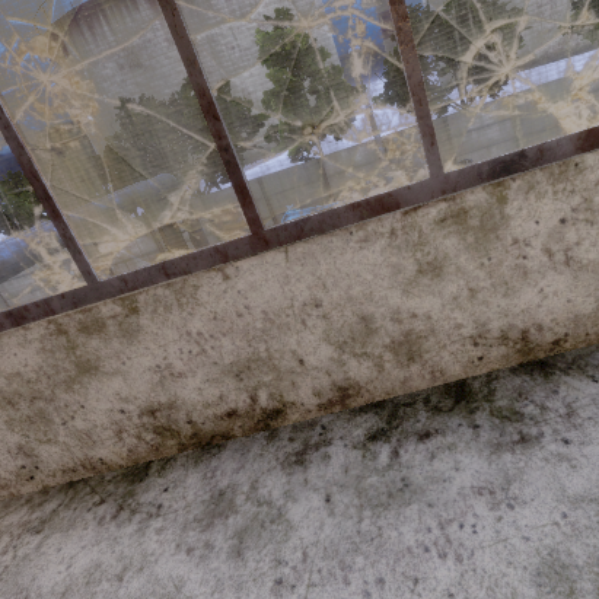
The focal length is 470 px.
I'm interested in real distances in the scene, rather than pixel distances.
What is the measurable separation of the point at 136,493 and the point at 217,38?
8691 centimetres

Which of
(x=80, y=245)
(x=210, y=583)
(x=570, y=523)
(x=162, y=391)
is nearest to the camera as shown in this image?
(x=570, y=523)

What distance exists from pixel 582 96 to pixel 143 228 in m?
20.7

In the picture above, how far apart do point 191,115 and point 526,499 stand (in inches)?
947

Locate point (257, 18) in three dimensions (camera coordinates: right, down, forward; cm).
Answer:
(-672, -4709, 7778)

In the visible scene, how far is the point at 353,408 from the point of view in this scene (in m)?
2.09

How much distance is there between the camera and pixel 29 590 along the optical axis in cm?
184

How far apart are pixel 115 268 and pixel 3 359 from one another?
76.5ft

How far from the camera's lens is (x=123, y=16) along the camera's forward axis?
247ft

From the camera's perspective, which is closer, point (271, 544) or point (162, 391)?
point (271, 544)

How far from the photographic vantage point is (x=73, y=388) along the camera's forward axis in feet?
7.11

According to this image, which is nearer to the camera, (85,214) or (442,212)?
(442,212)

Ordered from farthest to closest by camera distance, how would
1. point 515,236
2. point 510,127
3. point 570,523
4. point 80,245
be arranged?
point 510,127, point 80,245, point 515,236, point 570,523

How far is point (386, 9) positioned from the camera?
6831cm

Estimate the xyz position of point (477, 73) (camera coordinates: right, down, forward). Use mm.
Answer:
(9087, -11506, 22632)

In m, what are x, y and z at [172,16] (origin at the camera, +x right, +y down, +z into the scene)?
(-0.41, -0.93, 1.55)

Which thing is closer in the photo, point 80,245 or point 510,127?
point 80,245

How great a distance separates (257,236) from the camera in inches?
72.3

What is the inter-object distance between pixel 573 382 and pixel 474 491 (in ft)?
2.08

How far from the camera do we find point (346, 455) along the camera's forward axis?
1840 mm

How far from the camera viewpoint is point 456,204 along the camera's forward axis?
1.69m

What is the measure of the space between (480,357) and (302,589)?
111cm

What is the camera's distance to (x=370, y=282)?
6.05 ft
